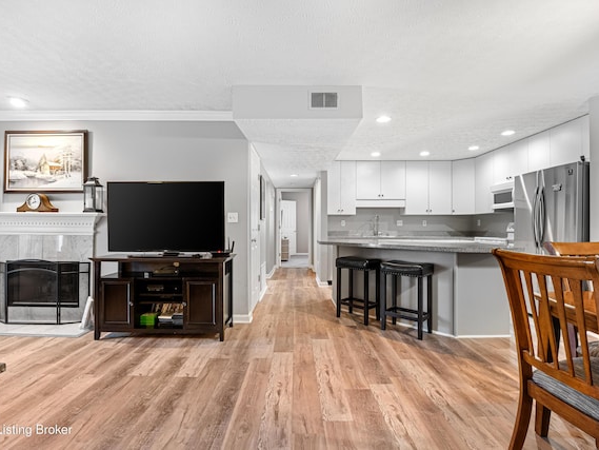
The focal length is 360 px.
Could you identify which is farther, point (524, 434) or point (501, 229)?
point (501, 229)

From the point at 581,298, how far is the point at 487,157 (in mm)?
5247

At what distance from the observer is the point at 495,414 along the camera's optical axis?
6.87 ft

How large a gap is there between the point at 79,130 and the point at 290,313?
10.6 feet

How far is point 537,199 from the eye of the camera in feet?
12.9

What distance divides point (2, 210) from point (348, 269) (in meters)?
4.04

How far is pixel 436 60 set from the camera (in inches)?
108

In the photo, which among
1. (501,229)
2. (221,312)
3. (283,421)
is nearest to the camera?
(283,421)

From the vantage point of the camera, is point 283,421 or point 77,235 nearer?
point 283,421

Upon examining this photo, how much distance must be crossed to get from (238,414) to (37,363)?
187cm

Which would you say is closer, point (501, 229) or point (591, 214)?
point (591, 214)

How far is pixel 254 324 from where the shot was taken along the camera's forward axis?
13.1ft

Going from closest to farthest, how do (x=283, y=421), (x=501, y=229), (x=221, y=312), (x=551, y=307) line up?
(x=551, y=307) → (x=283, y=421) → (x=221, y=312) → (x=501, y=229)

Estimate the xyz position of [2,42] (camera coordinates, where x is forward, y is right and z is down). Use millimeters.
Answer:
(2417, -2048, -1255)

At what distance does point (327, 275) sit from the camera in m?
6.62

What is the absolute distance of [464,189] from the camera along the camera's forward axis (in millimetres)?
6319

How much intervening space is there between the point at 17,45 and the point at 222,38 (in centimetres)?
147

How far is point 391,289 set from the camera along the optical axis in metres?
4.14

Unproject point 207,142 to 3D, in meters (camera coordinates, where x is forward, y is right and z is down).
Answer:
(3.95, -1.02, -0.91)

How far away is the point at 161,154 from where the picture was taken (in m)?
3.93

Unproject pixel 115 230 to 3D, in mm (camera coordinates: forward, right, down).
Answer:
(3603, -1880, 54)

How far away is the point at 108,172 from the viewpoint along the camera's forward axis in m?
3.93

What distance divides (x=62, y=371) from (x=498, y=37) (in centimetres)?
387
